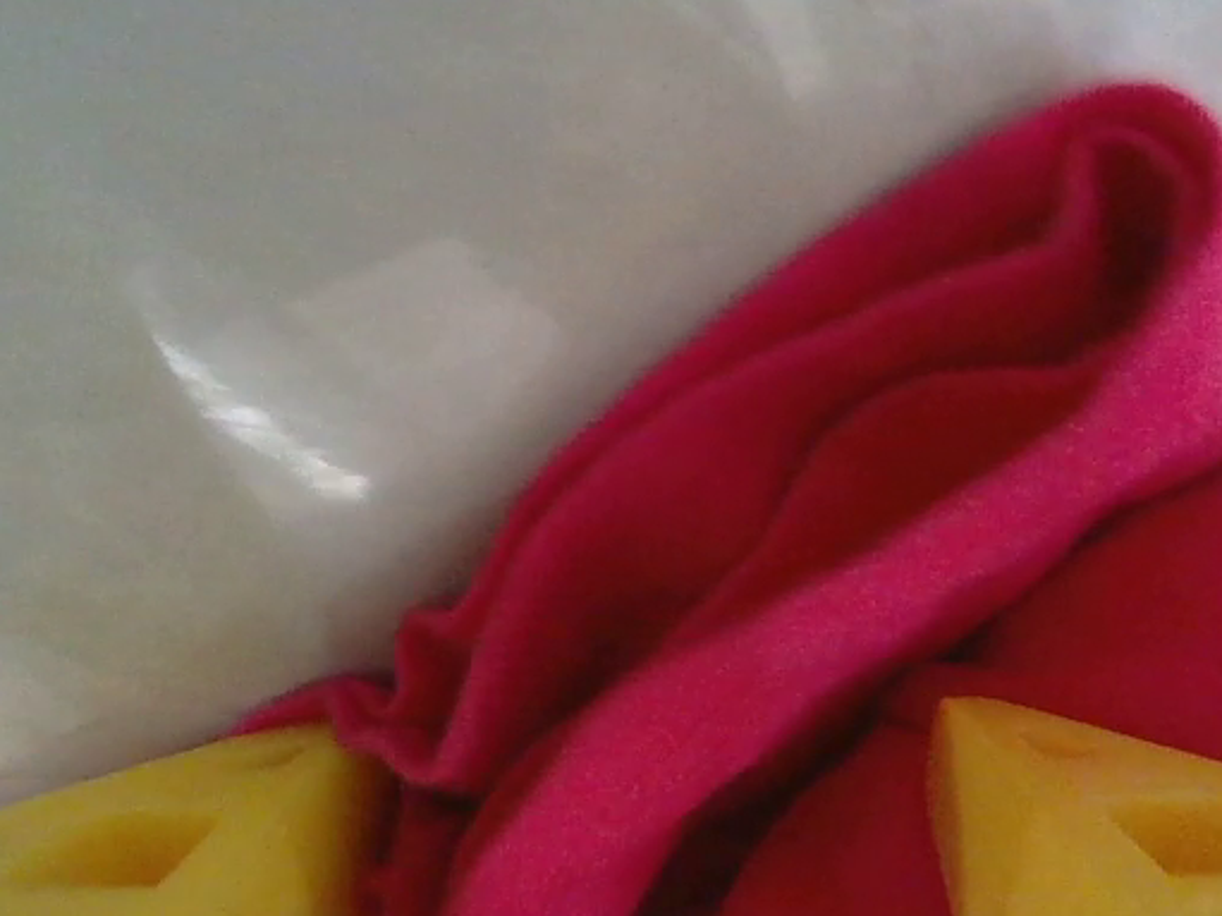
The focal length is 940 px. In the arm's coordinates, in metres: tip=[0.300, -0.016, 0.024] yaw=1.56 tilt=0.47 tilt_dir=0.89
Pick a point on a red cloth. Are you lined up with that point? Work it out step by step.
Red cloth: at (654, 747)
Spot straight below the gripper: (656, 748)
Offset right in the image: about -0.004 m
Offset up in the image: about 0.018 m
Image right, in the arm's axes = (cos(yaw), sin(yaw)) = (cos(1.56), sin(1.56)) = (0.011, 1.000)
Image up, in the arm's axes = (-sin(yaw), cos(yaw)) = (-1.000, 0.011)
Move = offset right * image right + offset up * image up = -0.004 * (0.011, 1.000) + 0.018 * (-1.000, 0.011) = (-0.018, -0.004) m
New position = tip + move = (0.300, -0.016) + (-0.018, -0.004) = (0.282, -0.020) m
Distance to move = sqrt((-0.018)^2 + (-0.004)^2) = 0.018 m
Lined up (within 0.02 m)? 0.018 < 0.02, so yes
